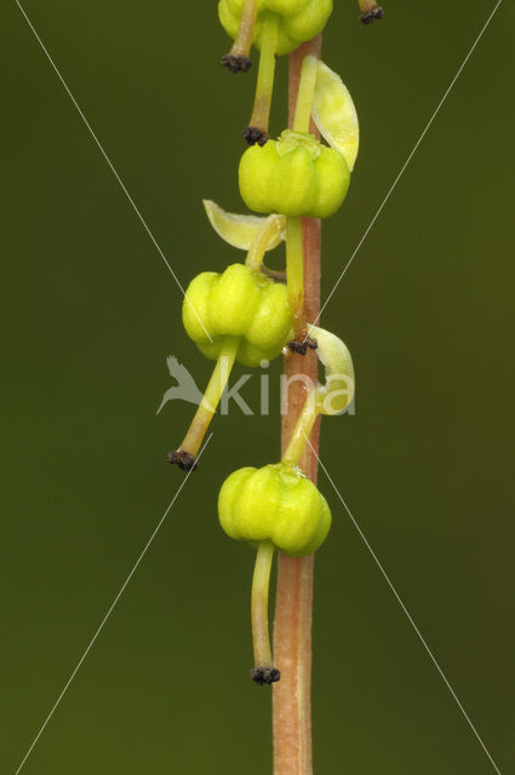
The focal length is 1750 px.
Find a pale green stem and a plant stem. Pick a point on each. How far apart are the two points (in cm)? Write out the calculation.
Pale green stem: pixel (262, 604), depth ≈ 9.0 cm
Plant stem: pixel (297, 568), depth ≈ 9.3 cm
Gap across the image ≈ 0.2 cm
Depth gap = 9.3 - 9.0 = 0.3 cm
Straight-line distance = sqrt(gap across the image^2 + depth gap^2) = sqrt(0.2^2 + 0.3^2) = 0.4 cm
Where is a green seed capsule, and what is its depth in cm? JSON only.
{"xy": [274, 509], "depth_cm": 9.1}
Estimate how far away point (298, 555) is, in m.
0.092
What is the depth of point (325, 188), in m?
0.088
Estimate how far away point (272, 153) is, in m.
0.088
